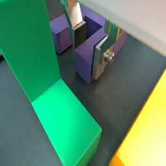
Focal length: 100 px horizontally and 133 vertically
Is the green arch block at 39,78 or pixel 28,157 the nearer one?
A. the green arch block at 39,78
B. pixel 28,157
A.
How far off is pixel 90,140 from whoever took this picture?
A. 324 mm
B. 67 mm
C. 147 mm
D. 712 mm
B.
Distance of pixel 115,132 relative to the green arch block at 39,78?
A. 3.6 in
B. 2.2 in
A.
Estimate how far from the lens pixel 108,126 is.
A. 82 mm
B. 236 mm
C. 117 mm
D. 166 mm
C.
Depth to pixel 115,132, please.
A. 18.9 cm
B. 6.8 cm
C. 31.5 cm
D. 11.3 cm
D.
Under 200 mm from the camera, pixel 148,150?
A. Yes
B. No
A.
